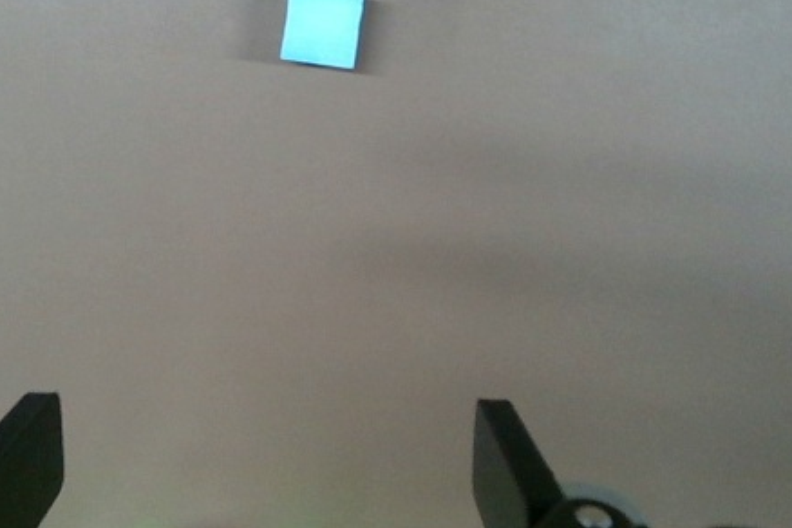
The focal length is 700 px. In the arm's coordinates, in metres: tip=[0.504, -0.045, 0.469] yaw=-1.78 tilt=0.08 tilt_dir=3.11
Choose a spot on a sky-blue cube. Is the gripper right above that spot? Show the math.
Sky-blue cube: pixel (320, 35)
Where the gripper would land: (294, 157)
Gap right in the image ~ 0.026 m
Gap up in the image ~ 0.106 m
Image right, in the arm's axes = (cos(yaw), sin(yaw)) = (cos(-1.78), sin(-1.78)) = (-0.208, -0.978)
Image up, in the arm's axes = (-sin(yaw), cos(yaw)) = (0.978, -0.208)
Move = gap right * image right + gap up * image up = 0.026 * (-0.208, -0.978) + 0.106 * (0.978, -0.208) = (0.098, -0.047) m
Target = tip + move = (0.504, -0.045) + (0.098, -0.047) = (0.602, -0.092) m
Length of the move = sqrt(0.098**2 + (-0.047)**2) = 0.109 m
Lined up (within 0.02 m)? 0.109 >= 0.02, so no
